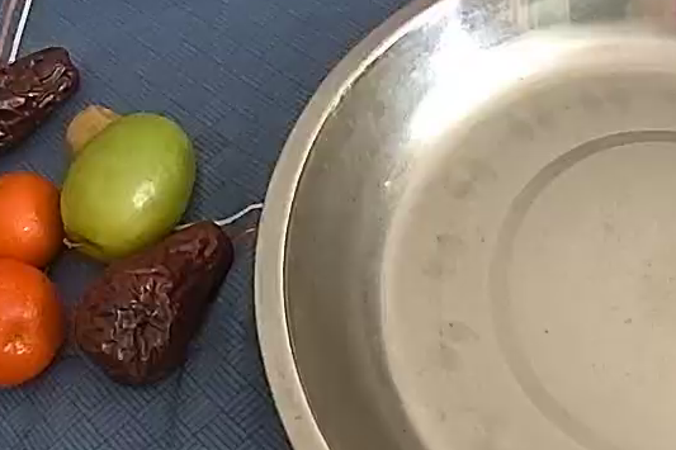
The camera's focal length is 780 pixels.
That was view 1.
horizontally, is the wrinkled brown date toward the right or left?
Left

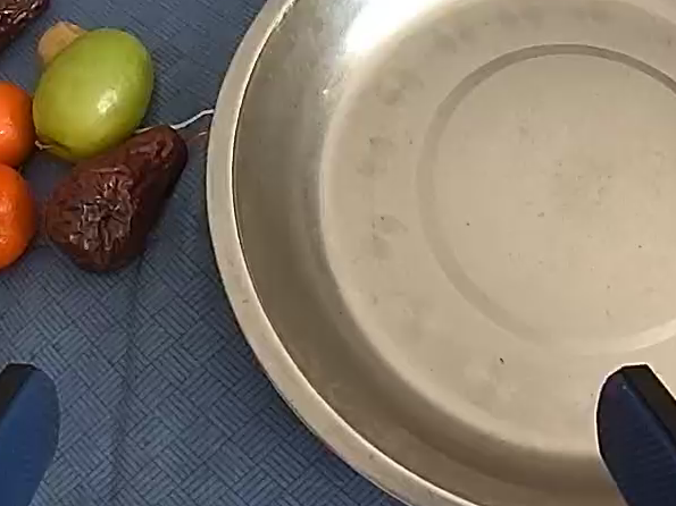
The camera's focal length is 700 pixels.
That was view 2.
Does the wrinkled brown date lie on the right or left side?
Left

